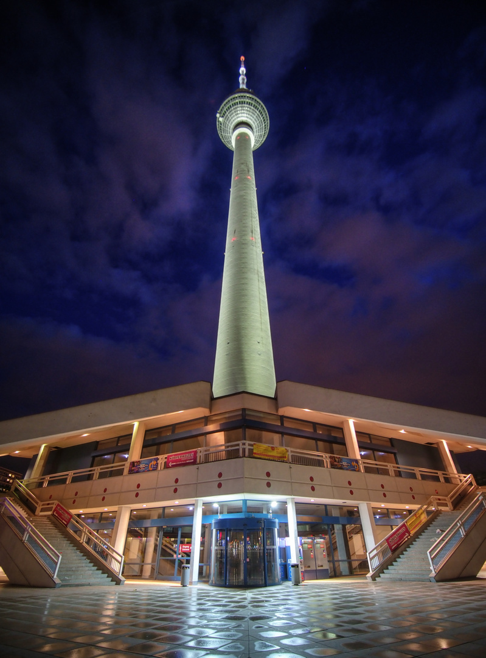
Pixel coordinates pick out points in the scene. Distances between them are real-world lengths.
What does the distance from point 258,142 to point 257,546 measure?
5465 centimetres

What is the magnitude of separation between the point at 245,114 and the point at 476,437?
48000mm

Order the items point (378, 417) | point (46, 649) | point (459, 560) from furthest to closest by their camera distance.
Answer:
point (378, 417), point (459, 560), point (46, 649)

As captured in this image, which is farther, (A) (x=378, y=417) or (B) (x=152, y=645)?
(A) (x=378, y=417)

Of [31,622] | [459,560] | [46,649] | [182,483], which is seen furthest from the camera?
[182,483]

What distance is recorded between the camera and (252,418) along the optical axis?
67.7ft

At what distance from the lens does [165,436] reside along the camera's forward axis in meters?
23.2

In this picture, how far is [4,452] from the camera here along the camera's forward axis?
1033 inches

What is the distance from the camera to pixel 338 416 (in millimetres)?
22203

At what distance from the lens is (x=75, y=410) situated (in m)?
23.3

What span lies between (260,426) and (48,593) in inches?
472

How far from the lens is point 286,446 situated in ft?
69.1

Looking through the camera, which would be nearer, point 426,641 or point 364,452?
point 426,641

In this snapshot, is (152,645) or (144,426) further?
(144,426)

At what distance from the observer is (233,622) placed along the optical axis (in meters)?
6.50

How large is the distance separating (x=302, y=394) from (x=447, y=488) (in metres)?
12.5

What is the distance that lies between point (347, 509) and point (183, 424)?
11.3 metres

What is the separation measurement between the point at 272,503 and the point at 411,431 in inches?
483

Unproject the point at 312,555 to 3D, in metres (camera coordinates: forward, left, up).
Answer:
(18.12, -3.64, -11.86)

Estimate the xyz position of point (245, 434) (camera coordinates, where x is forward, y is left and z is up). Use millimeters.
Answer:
(19750, -139, -6001)

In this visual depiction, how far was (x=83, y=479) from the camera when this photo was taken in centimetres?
2595

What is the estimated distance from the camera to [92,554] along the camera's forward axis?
16.0 metres

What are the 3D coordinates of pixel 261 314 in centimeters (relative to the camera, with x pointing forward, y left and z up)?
(2945, -161, 127)
